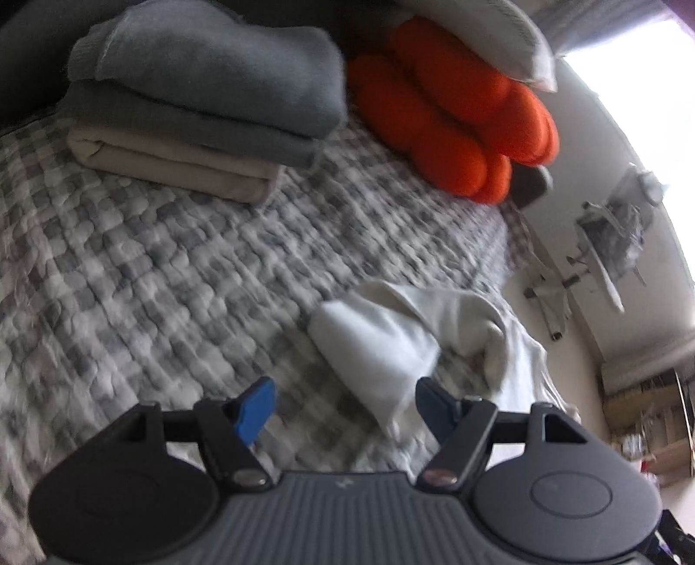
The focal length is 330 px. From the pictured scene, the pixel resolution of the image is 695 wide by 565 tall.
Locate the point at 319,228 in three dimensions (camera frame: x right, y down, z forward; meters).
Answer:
(-0.023, -0.076, 0.307)

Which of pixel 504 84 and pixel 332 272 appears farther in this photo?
pixel 504 84

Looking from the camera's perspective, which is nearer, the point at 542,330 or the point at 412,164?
the point at 412,164

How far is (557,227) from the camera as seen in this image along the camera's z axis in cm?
185.6

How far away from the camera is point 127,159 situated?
19.8 cm

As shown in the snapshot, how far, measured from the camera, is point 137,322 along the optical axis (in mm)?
178

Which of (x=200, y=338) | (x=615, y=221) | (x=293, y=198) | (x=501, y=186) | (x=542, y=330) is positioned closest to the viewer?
(x=200, y=338)

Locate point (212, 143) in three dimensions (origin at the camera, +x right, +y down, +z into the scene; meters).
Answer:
(-0.095, -0.118, 0.200)

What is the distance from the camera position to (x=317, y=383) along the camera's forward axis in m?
0.229

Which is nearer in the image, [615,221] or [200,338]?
[200,338]

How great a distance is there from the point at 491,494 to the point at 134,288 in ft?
0.725

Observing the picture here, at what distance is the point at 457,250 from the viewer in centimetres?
41.5

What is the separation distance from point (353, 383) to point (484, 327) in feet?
0.495

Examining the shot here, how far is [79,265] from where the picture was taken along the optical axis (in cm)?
16.5

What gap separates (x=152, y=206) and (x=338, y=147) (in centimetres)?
23.4

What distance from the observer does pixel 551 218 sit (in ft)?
6.074

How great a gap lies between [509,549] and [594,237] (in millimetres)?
1894

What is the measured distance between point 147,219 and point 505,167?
22.54 inches

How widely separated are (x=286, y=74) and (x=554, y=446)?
23.9cm

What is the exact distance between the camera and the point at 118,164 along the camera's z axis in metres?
0.198

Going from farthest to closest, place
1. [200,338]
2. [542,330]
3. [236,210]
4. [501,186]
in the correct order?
[542,330], [501,186], [236,210], [200,338]

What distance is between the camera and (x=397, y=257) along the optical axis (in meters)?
0.344

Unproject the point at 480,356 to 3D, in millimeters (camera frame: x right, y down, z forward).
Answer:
(145, 52, 324)
